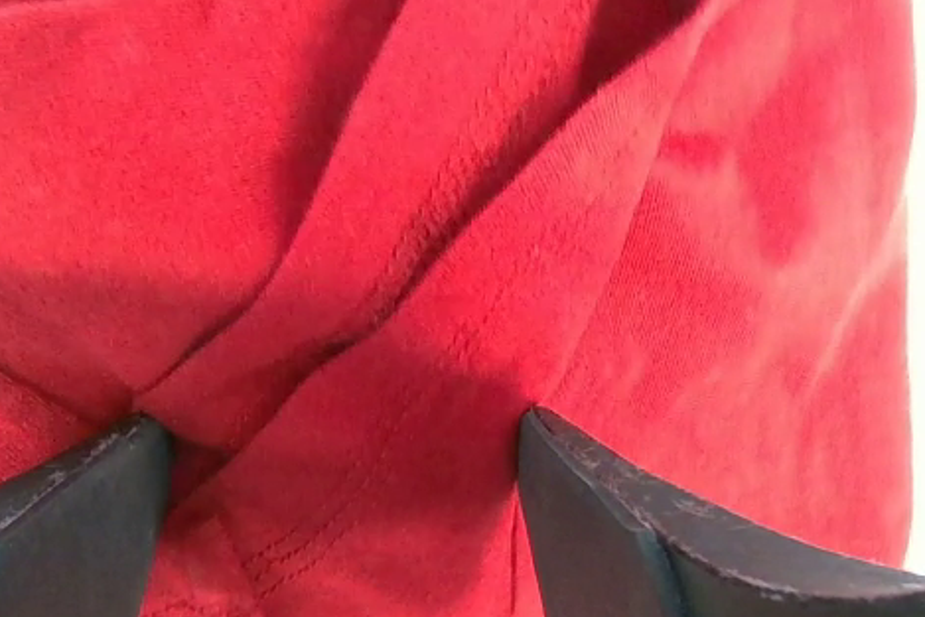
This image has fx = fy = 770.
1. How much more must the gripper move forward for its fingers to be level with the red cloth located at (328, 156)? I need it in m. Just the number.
0.026
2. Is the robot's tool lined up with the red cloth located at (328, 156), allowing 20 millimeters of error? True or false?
false
